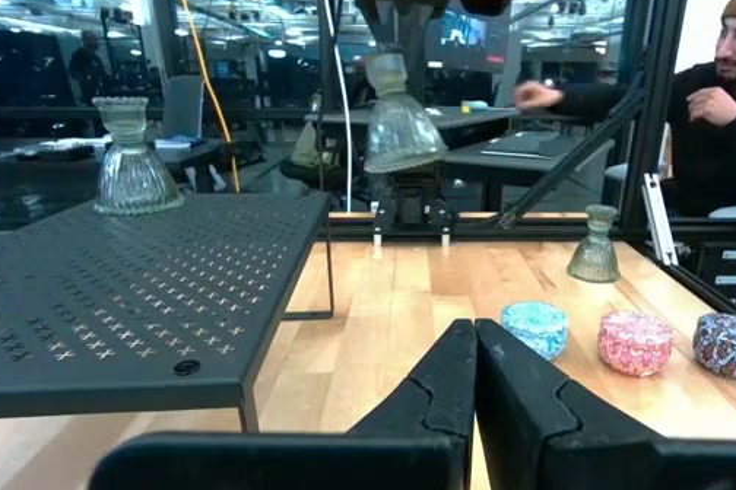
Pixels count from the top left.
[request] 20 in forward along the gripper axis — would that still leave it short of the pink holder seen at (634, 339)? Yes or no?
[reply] No
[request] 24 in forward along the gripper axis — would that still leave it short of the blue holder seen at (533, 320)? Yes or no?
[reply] No
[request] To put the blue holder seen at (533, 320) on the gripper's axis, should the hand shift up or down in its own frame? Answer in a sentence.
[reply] In the end effector's frame, the vertical direction toward the blue holder seen at (533, 320) is down.
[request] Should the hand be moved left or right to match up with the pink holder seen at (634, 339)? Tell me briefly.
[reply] Right for the pink holder seen at (634, 339).
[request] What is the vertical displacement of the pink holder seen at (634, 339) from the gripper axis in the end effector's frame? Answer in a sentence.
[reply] Jog 6.0 in down.
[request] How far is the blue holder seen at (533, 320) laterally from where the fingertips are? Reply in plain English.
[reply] 3.5 in to the right to line up with the blue holder seen at (533, 320).
